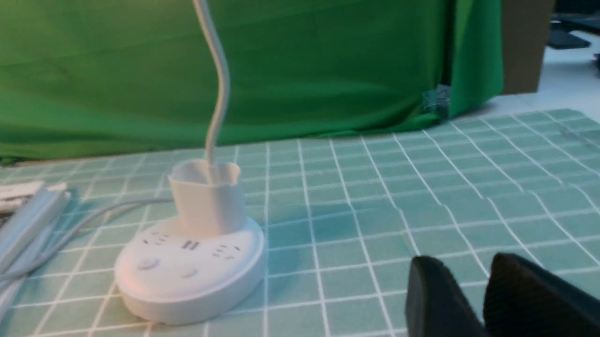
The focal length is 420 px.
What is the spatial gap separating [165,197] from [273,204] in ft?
0.453

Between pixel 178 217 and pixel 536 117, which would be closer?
pixel 178 217

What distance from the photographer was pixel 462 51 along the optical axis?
61.6cm

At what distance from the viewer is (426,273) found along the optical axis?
0.106 metres

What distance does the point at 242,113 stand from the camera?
2.123 ft

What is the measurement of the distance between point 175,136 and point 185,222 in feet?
0.914

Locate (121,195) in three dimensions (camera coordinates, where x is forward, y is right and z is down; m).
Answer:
(0.547, -0.228, 0.029)

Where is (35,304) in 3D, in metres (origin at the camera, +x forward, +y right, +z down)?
(0.383, -0.237, 0.118)

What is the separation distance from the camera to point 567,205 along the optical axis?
0.447 meters

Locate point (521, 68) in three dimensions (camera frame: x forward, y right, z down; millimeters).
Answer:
(731, 380, -179)

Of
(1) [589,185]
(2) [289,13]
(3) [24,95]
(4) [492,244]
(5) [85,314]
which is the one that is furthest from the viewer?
(3) [24,95]

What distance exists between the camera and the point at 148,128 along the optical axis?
2.146ft

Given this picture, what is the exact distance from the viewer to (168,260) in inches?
14.60

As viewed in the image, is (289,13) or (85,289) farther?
(289,13)

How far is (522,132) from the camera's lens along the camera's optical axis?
0.610 metres

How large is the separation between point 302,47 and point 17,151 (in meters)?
0.469

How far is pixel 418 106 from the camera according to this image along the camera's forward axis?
65.1 cm

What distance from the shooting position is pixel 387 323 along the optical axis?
332mm

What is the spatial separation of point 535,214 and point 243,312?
12.23 inches

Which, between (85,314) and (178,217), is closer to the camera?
(85,314)

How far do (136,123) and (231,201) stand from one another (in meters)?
0.340

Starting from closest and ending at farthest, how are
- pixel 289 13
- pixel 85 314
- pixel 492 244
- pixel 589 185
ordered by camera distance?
pixel 85 314 < pixel 492 244 < pixel 589 185 < pixel 289 13

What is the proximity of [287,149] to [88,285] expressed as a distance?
0.320m
